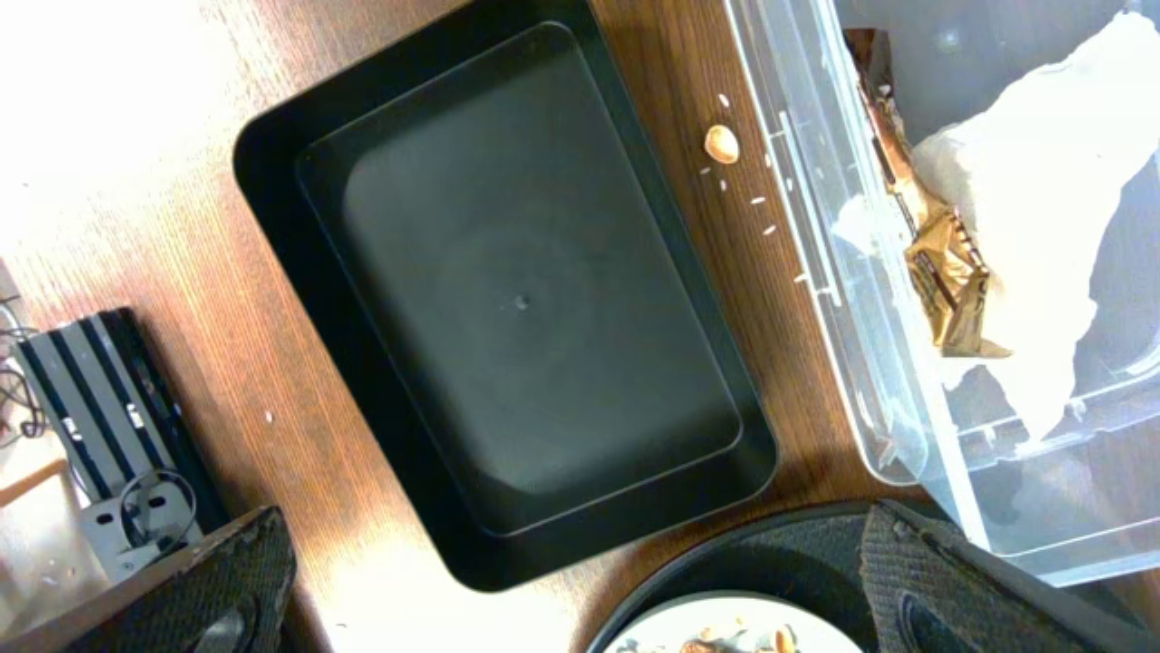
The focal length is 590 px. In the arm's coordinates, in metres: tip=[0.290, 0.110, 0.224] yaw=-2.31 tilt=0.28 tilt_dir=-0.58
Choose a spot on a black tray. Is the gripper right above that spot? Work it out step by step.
Black tray: at (454, 182)
Going straight down, the gripper lands at: (599, 314)
Error right in the picture ≈ -0.079 m
Error up in the picture ≈ 0.070 m
Picture right, in the arm's axes = (cos(yaw), sin(yaw)) = (cos(-2.31), sin(-2.31)) = (-0.674, -0.739)
Picture up, in the arm's axes = (-sin(yaw), cos(yaw)) = (0.739, -0.674)
Move = error right * picture right + error up * picture up = -0.079 * (-0.674, -0.739) + 0.070 * (0.739, -0.674) = (0.105, 0.011) m
Goal = tip + move = (0.290, 0.110) + (0.105, 0.011) = (0.395, 0.121) m
Length of the move = sqrt(0.105^2 + 0.011^2) = 0.106 m
Lined up (within 0.02 m)? 0.106 >= 0.02, so no
